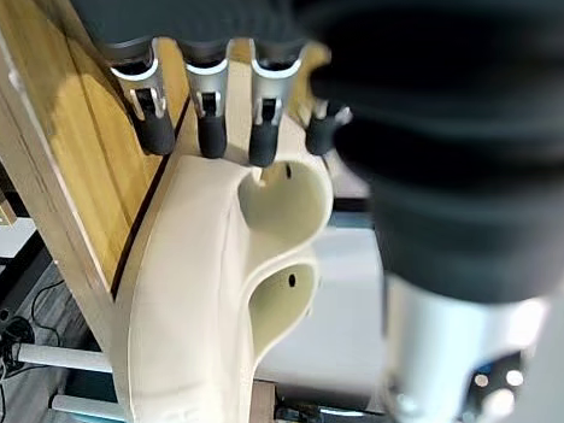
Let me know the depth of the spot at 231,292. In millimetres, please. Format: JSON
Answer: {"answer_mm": 180}
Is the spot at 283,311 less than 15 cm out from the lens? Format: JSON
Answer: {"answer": false}
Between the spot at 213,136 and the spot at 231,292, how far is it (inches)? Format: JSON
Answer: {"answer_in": 3.1}
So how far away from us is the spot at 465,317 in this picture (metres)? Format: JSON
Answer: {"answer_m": 0.072}
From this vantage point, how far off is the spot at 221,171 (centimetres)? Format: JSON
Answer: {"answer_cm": 16.1}
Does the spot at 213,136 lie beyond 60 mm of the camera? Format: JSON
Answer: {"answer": true}
